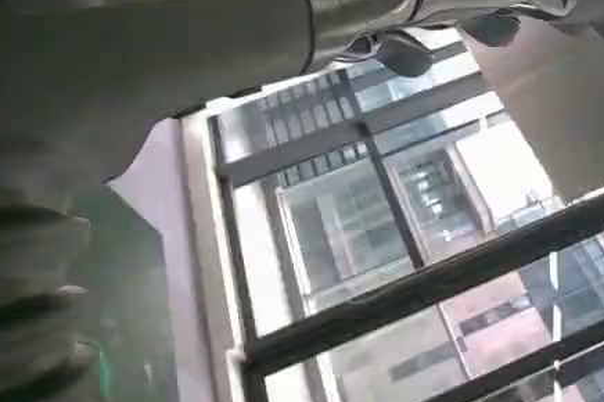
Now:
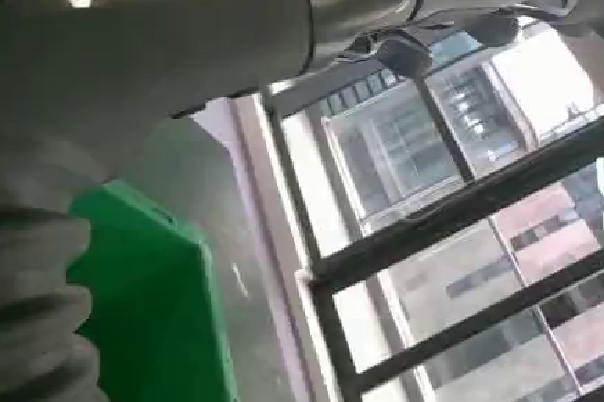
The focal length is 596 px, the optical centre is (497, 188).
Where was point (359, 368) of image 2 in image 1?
out of view
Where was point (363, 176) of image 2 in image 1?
[314, 250]
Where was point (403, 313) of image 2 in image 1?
[340, 397]
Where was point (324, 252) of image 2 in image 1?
[262, 331]
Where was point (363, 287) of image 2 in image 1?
[298, 369]
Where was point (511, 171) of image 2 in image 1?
[463, 258]
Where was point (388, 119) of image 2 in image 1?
[346, 192]
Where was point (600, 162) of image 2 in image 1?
[553, 256]
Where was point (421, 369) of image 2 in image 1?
out of view
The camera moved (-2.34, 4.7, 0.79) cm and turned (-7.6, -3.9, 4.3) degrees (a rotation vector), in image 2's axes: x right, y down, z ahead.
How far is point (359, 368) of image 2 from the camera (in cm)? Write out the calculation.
In image 1: out of view, so can't triangulate
Depth: about 274.1 cm
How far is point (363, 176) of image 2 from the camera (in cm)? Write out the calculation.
In image 1: (314, 250)
Lens distortion: small
With the camera's turn undone = (314, 250) rotated by (7.6, 3.9, -4.3) degrees = (361, 182)
Parallax in y = 182 - 176 = 6 px, too small to triangulate
Depth: about 340.5 cm
